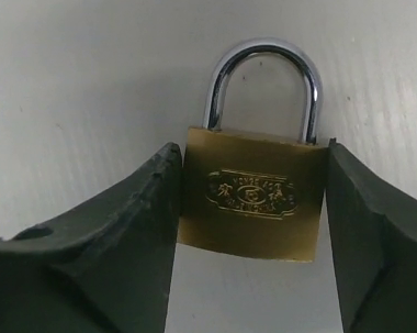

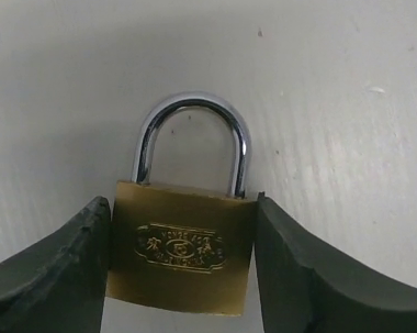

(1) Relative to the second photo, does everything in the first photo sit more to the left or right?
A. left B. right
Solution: B. right
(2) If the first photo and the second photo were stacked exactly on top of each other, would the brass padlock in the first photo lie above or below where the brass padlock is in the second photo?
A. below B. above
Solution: B. above
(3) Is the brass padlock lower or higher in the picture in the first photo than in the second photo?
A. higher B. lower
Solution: A. higher
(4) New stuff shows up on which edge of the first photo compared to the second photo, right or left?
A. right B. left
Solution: B. left
